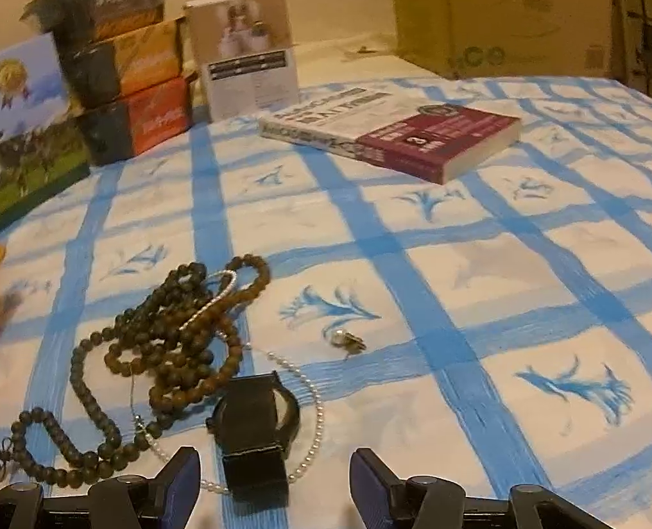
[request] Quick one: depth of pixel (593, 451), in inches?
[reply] roughly 7.3 inches
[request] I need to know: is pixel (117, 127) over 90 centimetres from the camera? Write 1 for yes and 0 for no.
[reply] 0
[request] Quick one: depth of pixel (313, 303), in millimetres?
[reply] roughly 295 millimetres
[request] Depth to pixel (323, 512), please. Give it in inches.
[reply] roughly 6.9 inches
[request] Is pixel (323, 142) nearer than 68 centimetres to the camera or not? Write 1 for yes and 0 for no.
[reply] 1
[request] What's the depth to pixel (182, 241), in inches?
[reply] roughly 15.0 inches
